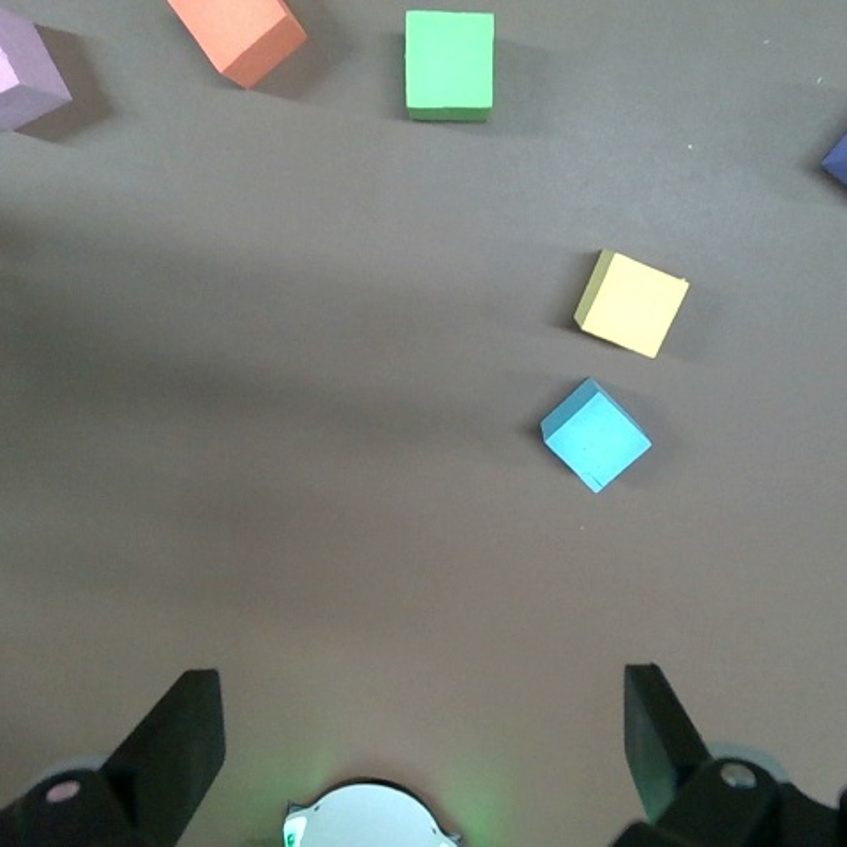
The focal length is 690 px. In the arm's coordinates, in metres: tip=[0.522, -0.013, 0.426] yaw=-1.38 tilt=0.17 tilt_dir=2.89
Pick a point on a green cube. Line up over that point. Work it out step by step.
Green cube: at (449, 43)
Where the gripper would land: (489, 358)
Error right in the picture ≈ -0.024 m
Error up in the picture ≈ 0.228 m
Picture right, in the arm's axes = (cos(yaw), sin(yaw)) = (cos(-1.38), sin(-1.38)) = (0.190, -0.982)
Picture up, in the arm's axes = (-sin(yaw), cos(yaw)) = (0.982, 0.190)
Move = error right × picture right + error up × picture up = -0.024 × (0.190, -0.982) + 0.228 × (0.982, 0.190) = (0.219, 0.067) m
Target = tip + move = (0.522, -0.013) + (0.219, 0.067) = (0.741, 0.054) m
Length of the move = √(0.219² + 0.067²) = 0.229 m
Lined up before moving (within 0.02 m)? 0.229 ≥ 0.02, so no
